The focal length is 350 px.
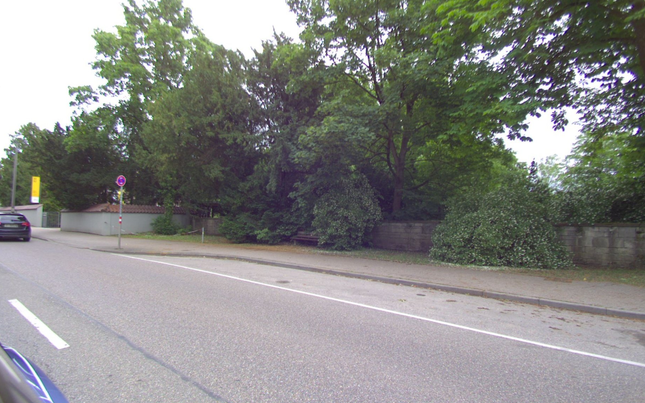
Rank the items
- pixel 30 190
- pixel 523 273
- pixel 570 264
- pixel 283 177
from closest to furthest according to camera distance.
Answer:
pixel 523 273
pixel 570 264
pixel 283 177
pixel 30 190

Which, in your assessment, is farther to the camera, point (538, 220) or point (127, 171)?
point (127, 171)

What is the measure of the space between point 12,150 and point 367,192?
5664 centimetres

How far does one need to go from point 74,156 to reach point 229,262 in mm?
17140

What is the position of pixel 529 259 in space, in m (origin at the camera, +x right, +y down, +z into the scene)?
(6.07, 1.65, 10.48)

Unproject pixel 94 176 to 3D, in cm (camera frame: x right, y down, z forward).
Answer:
(-1475, -156, 2242)

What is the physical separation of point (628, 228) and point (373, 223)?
322 inches

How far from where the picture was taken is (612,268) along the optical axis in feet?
34.8

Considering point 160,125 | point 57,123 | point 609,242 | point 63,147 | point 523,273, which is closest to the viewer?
point 523,273

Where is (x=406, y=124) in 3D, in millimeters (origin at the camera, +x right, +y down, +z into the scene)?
(3116, -2785, 13081)

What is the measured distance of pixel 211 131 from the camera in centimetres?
1616

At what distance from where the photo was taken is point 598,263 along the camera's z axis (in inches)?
440

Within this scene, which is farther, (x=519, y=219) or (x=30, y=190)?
(x=30, y=190)

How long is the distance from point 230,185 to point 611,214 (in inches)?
616

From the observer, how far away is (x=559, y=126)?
1146cm

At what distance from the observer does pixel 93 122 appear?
22.1 m

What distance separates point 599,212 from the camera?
457 inches

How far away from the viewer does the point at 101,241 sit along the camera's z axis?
18577 millimetres

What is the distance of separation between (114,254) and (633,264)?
1750 centimetres

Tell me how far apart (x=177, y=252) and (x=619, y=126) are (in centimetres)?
1749

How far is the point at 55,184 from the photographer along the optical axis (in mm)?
26877

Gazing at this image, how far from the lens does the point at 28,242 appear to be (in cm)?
1684

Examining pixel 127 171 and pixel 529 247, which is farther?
pixel 127 171
